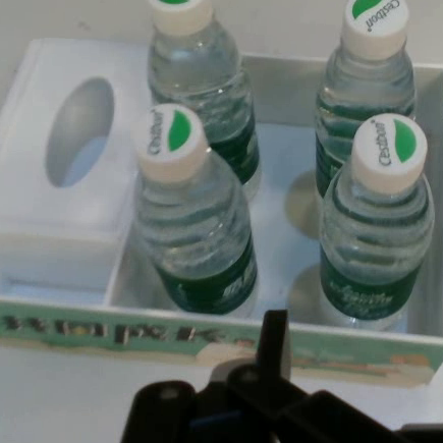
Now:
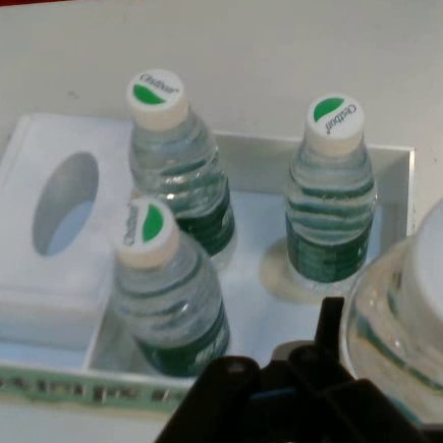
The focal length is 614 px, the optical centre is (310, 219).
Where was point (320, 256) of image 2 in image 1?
hidden
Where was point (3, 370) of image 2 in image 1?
[18, 308]
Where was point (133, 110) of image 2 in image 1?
[154, 11]
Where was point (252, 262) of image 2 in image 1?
[277, 197]
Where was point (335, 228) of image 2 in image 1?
hidden
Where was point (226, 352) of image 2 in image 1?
[253, 290]
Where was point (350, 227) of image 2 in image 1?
hidden
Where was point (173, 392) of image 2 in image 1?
[200, 329]
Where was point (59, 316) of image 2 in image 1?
[77, 250]
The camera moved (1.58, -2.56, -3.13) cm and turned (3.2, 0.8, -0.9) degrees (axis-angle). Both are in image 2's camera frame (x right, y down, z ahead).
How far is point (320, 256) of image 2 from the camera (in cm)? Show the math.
In image 1: hidden, so can't triangulate
Estimated depth ~ 41.6 cm
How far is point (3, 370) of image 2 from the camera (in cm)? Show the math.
In image 1: (18, 308)
Lens distortion: small
Corrected for the turn = (18, 308) rotated by (-3.2, -0.8, 0.9) degrees = (3, 339)
Disparity in y = 339 - 370 = -31 px
Pixels from centre = 339 - 219 = 120 px
Depth = (focal length * move down - pixels from centre * move ahead) / disparity = (614 * (-2.56) - 120 * (-3.13)) / (-31) = (-1571.84 - (-375.6)) / (-31) = -1196.24 / (-31) = 38.6 cm
